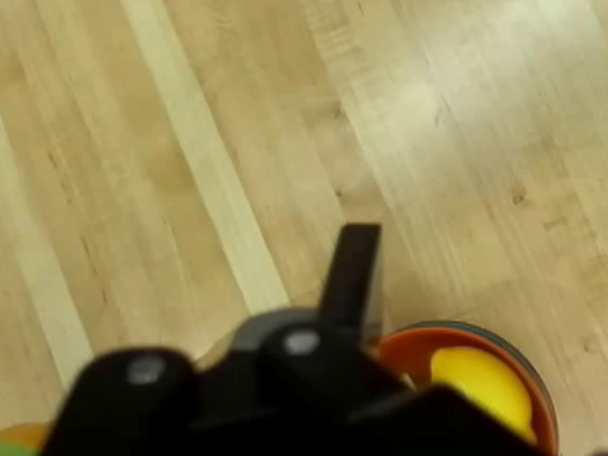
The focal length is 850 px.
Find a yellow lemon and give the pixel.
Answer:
(484, 388)

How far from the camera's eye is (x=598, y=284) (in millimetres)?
462

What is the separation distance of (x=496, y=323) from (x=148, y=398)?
1.315 feet

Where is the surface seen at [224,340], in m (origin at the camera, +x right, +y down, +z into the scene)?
(-0.046, 0.068, 0.540)

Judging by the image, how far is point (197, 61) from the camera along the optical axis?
0.545 metres

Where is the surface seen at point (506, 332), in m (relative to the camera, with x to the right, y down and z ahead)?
(0.116, 0.061, 0.481)

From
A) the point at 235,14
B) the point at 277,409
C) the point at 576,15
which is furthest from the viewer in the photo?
the point at 235,14

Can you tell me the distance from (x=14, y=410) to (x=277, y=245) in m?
0.205

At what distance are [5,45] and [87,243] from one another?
0.142 meters

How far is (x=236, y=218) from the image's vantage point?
1.768 ft

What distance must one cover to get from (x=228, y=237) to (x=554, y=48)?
229 mm

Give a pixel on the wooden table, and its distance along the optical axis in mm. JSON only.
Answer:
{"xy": [464, 133], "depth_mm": 487}

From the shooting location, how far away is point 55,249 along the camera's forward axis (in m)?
0.582

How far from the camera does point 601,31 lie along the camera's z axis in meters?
0.459

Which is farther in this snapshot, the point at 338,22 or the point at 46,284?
the point at 46,284

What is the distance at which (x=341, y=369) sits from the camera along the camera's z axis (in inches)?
4.32

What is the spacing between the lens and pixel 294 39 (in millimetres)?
522

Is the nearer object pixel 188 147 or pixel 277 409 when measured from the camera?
pixel 277 409

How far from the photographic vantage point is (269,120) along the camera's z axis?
1.738 ft
